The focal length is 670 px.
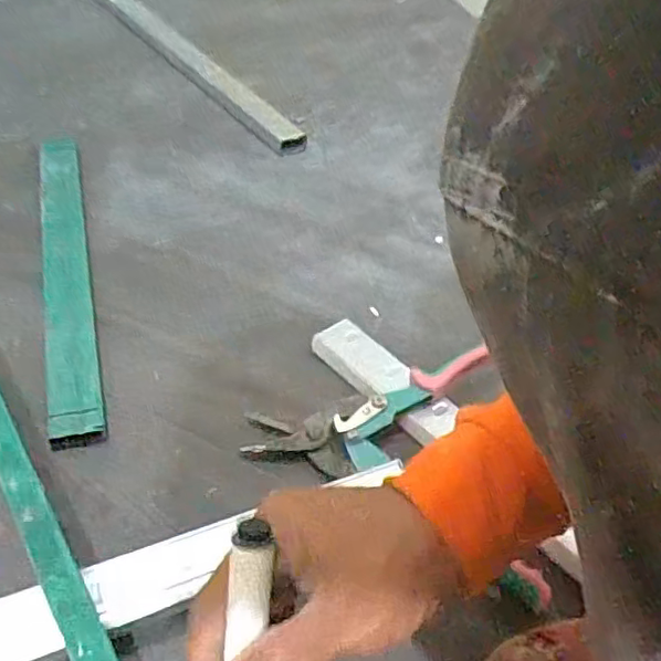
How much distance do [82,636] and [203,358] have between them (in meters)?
0.276

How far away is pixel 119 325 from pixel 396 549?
0.383 meters

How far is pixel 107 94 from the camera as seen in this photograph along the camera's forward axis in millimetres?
881

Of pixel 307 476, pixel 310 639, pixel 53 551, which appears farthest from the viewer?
pixel 307 476

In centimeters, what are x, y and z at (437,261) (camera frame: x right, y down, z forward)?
(11.2, -7.2, 69.8)

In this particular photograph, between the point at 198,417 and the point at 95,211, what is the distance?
1.001 feet

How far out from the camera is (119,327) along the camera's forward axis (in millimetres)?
579

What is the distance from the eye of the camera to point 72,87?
34.47 inches

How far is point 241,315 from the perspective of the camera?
1.991 ft

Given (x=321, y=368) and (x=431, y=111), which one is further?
(x=431, y=111)

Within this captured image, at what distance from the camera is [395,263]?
2.261 feet

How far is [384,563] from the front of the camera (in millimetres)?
270

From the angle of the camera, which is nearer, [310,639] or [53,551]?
[310,639]

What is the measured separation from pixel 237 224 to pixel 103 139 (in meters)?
0.217

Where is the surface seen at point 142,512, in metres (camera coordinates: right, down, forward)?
(-0.132, 0.127, 0.466)

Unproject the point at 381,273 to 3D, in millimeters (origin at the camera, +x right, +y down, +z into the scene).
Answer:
(52, -58, 675)

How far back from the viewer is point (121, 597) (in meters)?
0.376

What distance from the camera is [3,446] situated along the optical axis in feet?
1.265

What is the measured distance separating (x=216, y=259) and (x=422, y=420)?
0.272 m

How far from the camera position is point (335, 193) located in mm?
771

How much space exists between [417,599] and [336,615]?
34 mm

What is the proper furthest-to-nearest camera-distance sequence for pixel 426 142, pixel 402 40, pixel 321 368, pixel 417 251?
pixel 402 40 > pixel 426 142 > pixel 417 251 > pixel 321 368

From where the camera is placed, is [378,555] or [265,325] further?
[265,325]
